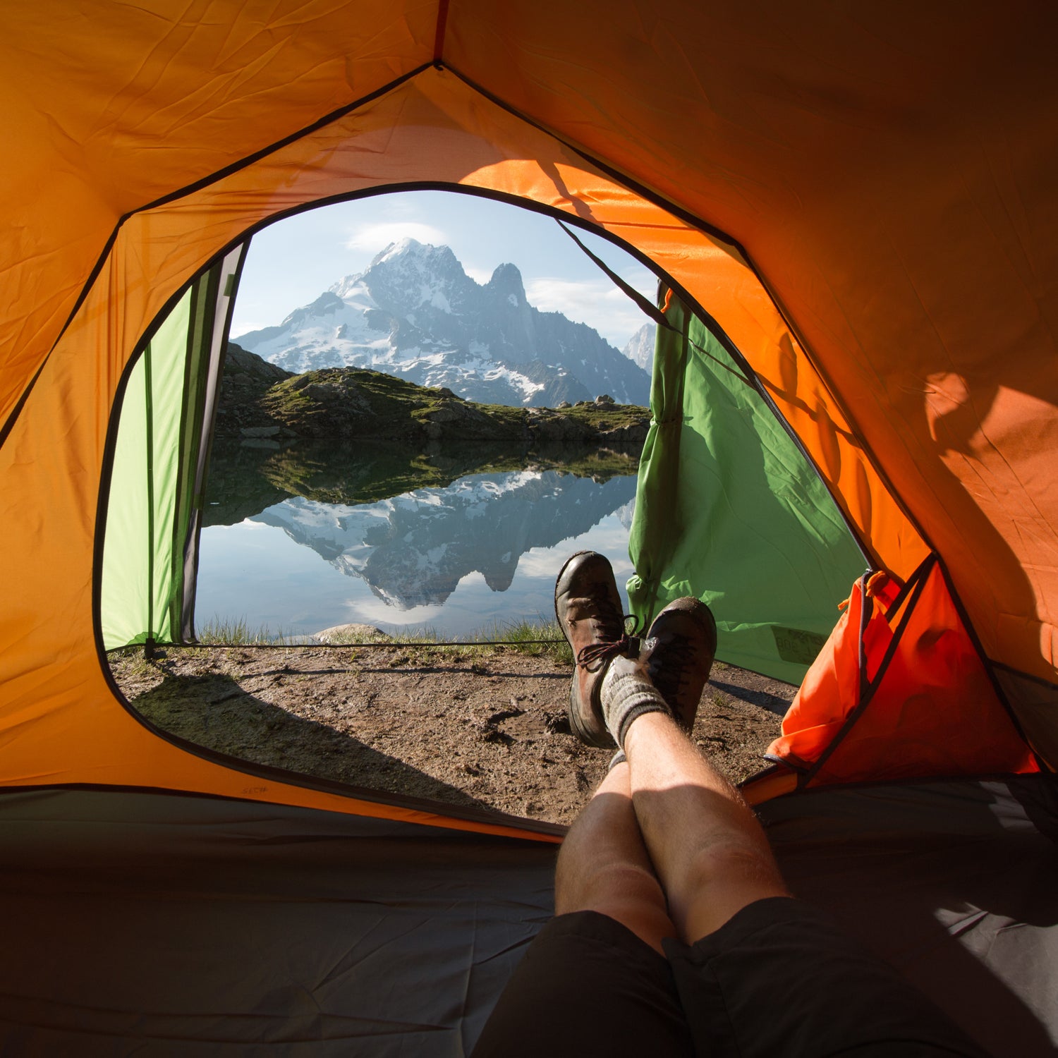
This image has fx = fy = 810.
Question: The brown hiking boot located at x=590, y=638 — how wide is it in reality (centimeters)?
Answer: Approximately 10.1 centimeters.

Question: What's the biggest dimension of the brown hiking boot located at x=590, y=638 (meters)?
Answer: Approximately 0.278 meters.

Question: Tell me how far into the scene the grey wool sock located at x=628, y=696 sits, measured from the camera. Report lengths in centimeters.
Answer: Approximately 97.3 centimeters.

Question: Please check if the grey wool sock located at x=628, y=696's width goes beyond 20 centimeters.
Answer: No.

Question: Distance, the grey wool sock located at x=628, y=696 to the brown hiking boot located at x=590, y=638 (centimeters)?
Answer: Approximately 18.0 centimeters.

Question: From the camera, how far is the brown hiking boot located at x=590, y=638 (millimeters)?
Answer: Approximately 1143 millimeters.

